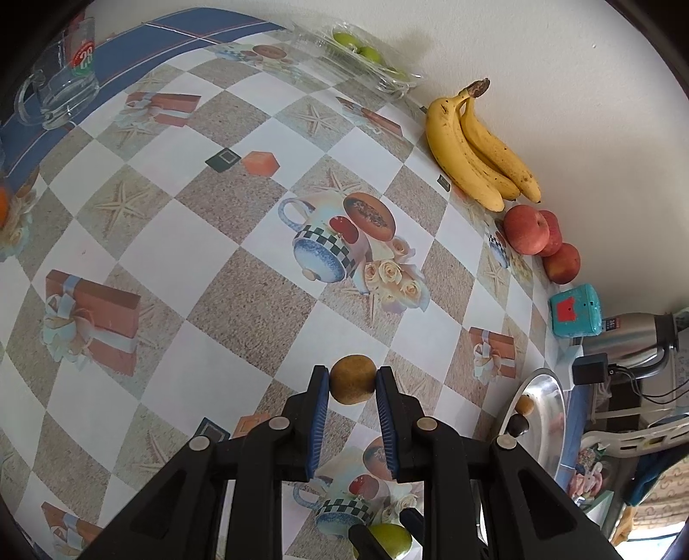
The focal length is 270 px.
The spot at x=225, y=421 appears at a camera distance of 137 mm.
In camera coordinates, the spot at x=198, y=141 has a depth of 164 mm.
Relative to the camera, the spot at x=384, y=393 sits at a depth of 97 mm.
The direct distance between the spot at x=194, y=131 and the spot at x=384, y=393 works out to 245 mm.
